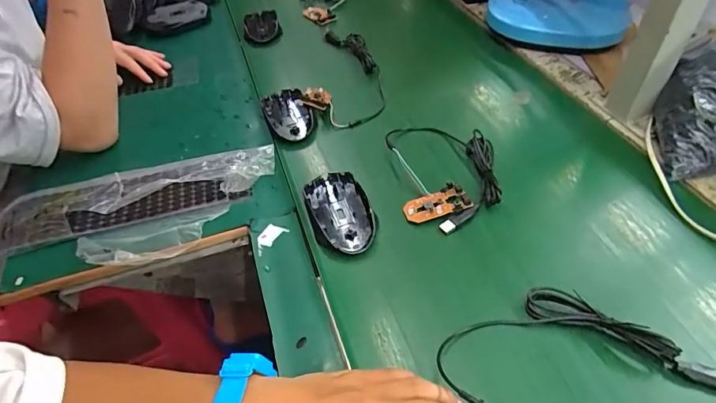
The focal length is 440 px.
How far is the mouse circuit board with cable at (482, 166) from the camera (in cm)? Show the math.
Edges: (392, 130), (456, 229)
Real size ≈ 13.5 cm
Apparent size = √((456 - 392)² + (229 - 130)²) = 118 px
Depth = focal length × real size / apparent size = 440 × 13.5 / 118 = 50.3 cm
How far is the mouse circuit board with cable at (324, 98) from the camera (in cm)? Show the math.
Edges: (350, 33), (349, 128)
Real size ≈ 14.2 cm
Apparent size = √((350 - 349)² + (128 - 33)²) = 95 px
Depth = focal length × real size / apparent size = 440 × 14.2 / 95 = 65.8 cm
